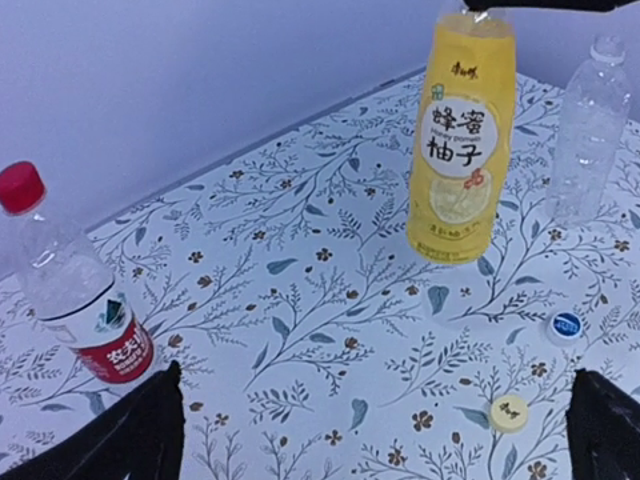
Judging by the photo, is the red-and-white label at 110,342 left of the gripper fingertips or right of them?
Left
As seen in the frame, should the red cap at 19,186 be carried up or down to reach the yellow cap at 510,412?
Down
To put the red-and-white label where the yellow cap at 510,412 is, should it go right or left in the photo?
Right
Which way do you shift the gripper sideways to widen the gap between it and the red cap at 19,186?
Right
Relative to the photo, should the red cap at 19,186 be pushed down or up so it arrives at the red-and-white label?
Down
